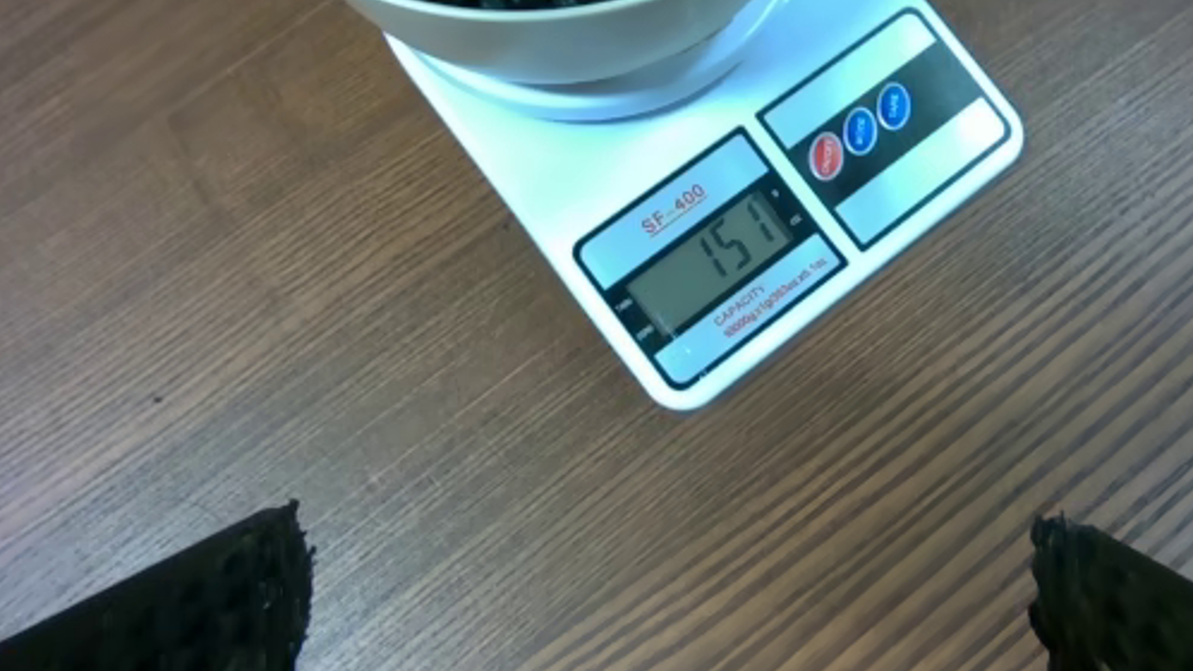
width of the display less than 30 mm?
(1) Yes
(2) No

(1)

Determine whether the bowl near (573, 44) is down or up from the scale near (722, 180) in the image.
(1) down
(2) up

(2)

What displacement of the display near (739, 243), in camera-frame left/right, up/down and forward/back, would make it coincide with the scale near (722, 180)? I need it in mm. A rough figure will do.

Left by 5 mm, then up by 20 mm, then forward by 2 mm.

